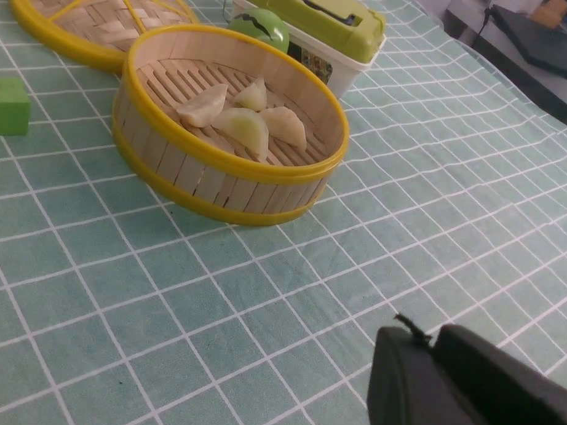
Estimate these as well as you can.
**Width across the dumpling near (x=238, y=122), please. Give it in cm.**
3.1 centimeters

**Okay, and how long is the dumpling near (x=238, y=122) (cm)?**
5.2 centimeters

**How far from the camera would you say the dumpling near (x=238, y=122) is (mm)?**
514 millimeters

